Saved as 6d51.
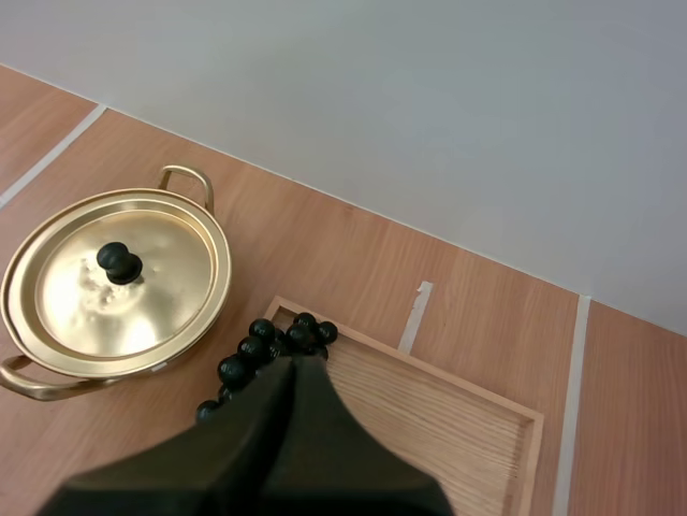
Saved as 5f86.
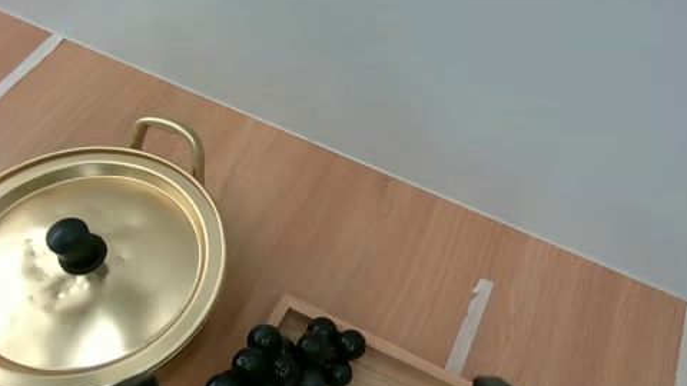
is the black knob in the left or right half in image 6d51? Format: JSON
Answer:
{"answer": "left"}
